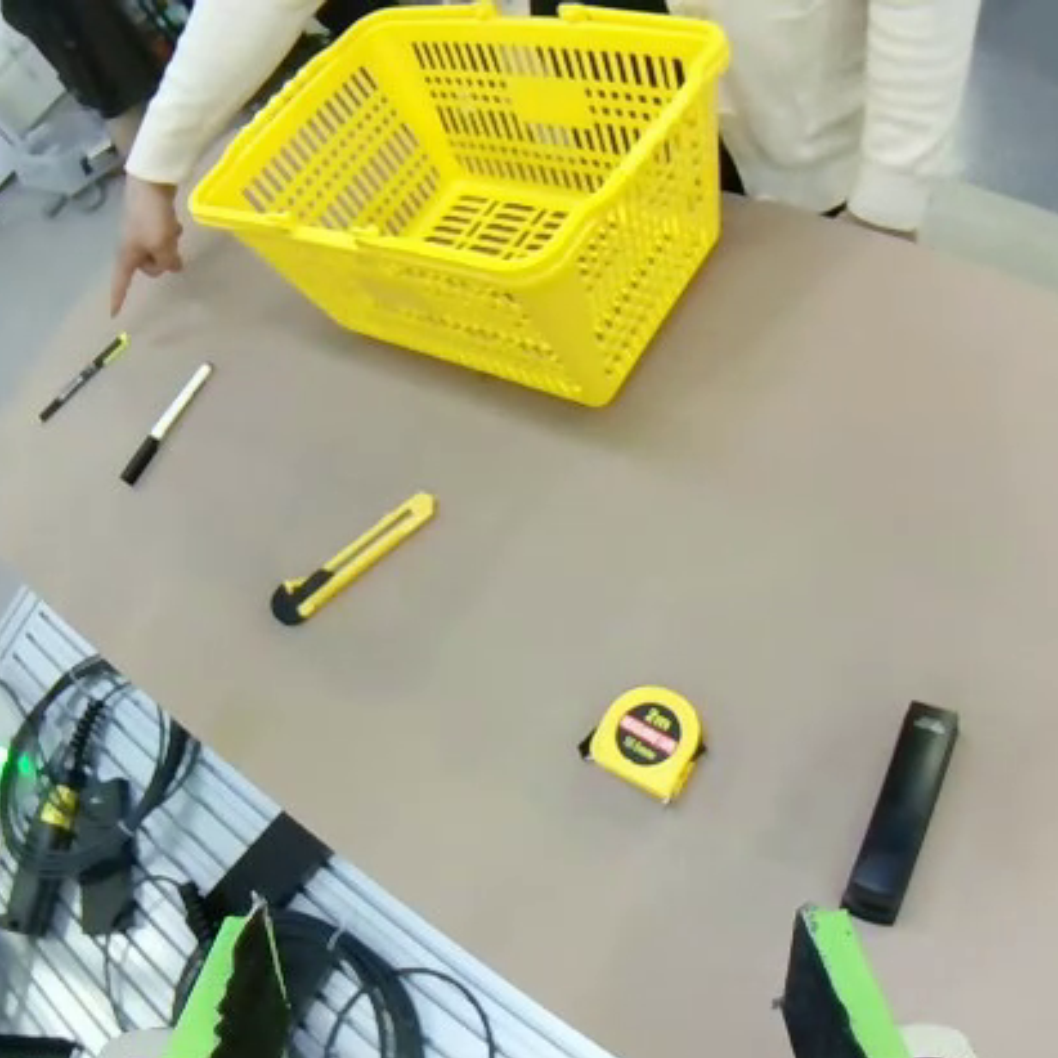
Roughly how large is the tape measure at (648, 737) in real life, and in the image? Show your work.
True size ≈ 5.7 cm
Edges: (625, 778), (674, 693)
Size in the image = √((674 - 625)² + (778 - 693)²) = 98 px
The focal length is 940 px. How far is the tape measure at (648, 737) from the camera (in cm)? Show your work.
Distance from the camera = focal length · true size / size in the image = 940 · 5.7 / 98 = 54.7 cm
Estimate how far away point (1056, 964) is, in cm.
43.1
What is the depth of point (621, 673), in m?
0.581
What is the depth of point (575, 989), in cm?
51.5
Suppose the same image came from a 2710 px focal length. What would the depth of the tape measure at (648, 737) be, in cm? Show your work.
Distance from the camera = focal length · true size / size in the image = 2710 · 5.7 / 98 = 157.6 cm
